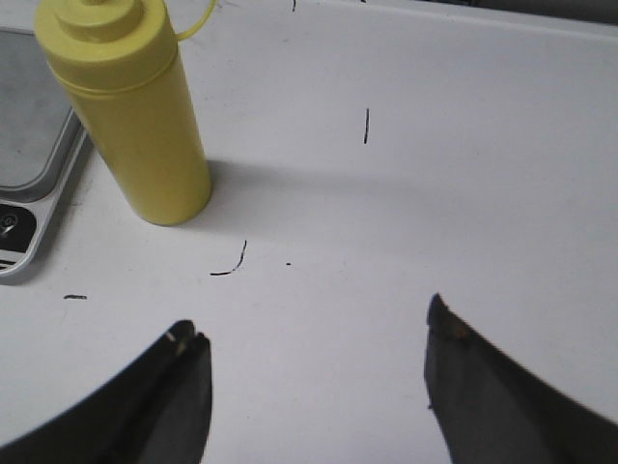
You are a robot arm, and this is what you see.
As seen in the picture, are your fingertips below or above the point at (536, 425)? above
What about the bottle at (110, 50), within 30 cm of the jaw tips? yes
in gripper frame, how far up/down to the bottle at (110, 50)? up 6.7 cm
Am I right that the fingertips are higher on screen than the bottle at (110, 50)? no
